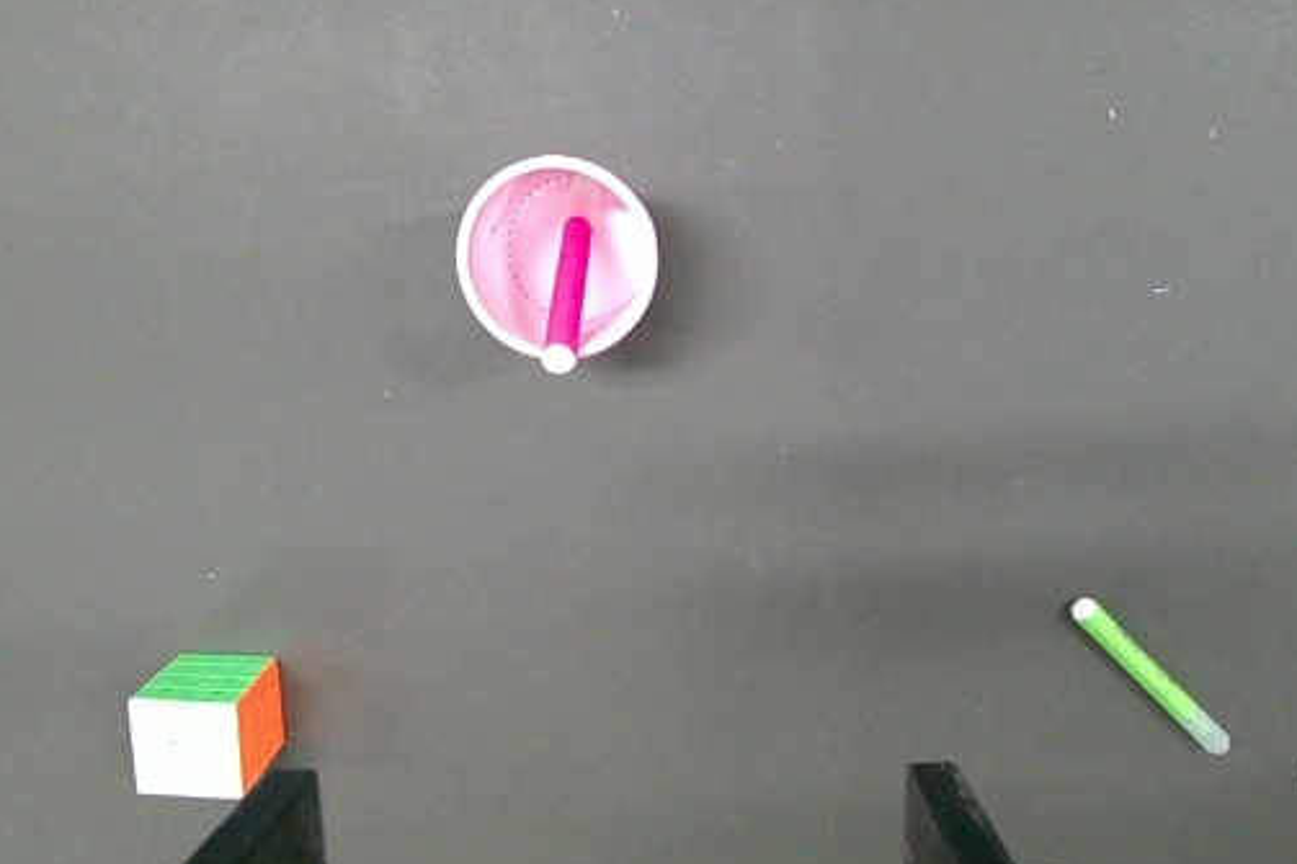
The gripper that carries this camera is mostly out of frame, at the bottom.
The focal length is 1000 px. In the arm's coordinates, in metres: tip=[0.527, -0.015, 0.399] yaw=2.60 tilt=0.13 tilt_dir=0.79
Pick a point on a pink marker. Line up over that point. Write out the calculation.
Pink marker: at (560, 346)
Spot straight below the gripper: (685, 410)
Gap right in the picture ≈ -0.050 m
Gap up in the picture ≈ 0.049 m
Picture right, in the arm's axes = (cos(yaw), sin(yaw)) = (cos(2.60), sin(2.60)) = (-0.857, 0.516)
Picture up, in the arm's axes = (-sin(yaw), cos(yaw)) = (-0.516, -0.857)
Move = gap right × picture right + gap up × picture up = -0.050 × (-0.857, 0.516) + 0.049 × (-0.516, -0.857) = (0.018, -0.068) m
Target = tip + move = (0.527, -0.015) + (0.018, -0.068) = (0.545, -0.083) m
Distance to move = √(0.018² + (-0.068)²) = 0.070 m
Already lined up (within 0.02 m)? 0.070 ≥ 0.02, so no
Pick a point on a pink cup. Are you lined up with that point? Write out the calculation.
Pink cup: at (514, 277)
Spot straight below the gripper: (685, 410)
Gap right in the picture ≈ -0.090 m
Gap up in the picture ≈ 0.076 m
Picture right, in the arm's axes = (cos(yaw), sin(yaw)) = (cos(2.60), sin(2.60)) = (-0.857, 0.516)
Picture up, in the arm's axes = (-sin(yaw), cos(yaw)) = (-0.516, -0.857)
Move = gap right × picture right + gap up × picture up = -0.090 × (-0.857, 0.516) + 0.076 × (-0.516, -0.857) = (0.038, -0.112) m
Target = tip + move = (0.527, -0.015) + (0.038, -0.112) = (0.565, -0.127) m
Distance to move = √(0.038² + (-0.112)²) = 0.118 m
Lined up (within 0.02 m)? 0.118 ≥ 0.02, so no
